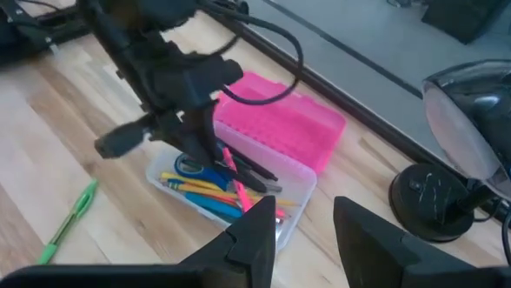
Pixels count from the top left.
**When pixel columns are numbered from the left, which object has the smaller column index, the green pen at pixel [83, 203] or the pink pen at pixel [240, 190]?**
the green pen

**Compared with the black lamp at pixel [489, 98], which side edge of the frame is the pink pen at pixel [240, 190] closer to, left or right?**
left

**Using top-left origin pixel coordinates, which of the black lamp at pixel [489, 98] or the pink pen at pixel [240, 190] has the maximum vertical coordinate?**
the pink pen

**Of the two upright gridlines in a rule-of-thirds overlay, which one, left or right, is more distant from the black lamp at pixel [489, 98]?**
left

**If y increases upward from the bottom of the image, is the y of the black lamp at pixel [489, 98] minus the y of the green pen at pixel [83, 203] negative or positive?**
positive

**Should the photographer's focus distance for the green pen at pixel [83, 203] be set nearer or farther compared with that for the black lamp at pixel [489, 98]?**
farther

